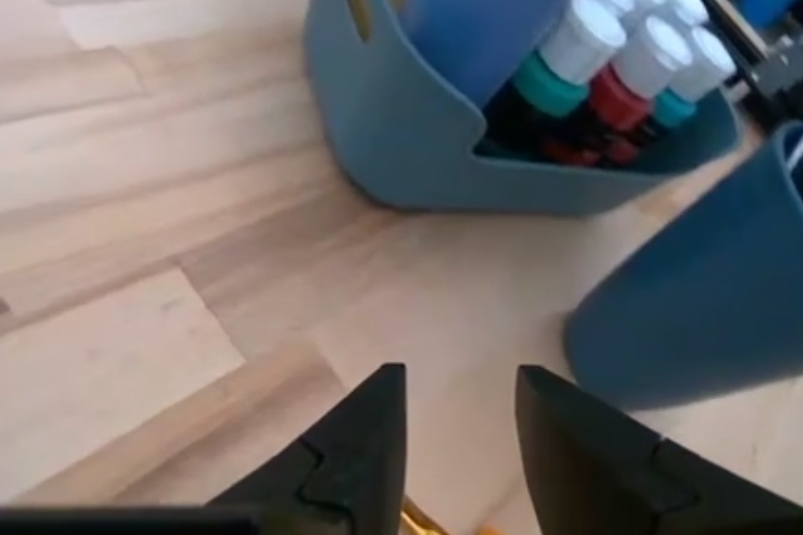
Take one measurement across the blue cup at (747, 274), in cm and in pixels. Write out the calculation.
Actual span ≈ 7.6 cm
Edge pixels: (726, 177), (772, 380)
Span in pixels = √((772 - 726)² + (380 - 177)²) = 208 px
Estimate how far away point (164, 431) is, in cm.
18.1
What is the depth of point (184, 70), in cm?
25.1
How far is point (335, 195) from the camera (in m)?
0.259
